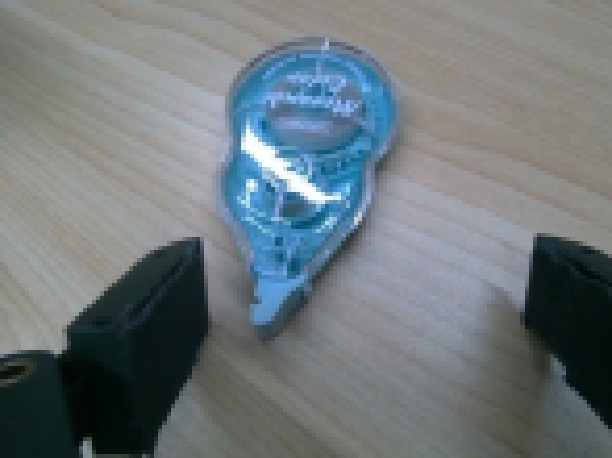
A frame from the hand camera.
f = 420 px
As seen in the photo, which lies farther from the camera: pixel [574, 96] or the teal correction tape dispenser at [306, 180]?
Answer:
Pixel [574, 96]
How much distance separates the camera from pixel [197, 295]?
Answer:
Approximately 84mm
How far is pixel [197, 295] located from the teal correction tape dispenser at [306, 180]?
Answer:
Approximately 43mm
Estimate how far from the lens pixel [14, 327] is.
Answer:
Approximately 107mm
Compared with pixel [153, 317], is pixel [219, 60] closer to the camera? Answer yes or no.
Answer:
No
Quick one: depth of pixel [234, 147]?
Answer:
Approximately 116mm
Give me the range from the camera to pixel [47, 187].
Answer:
Approximately 127mm
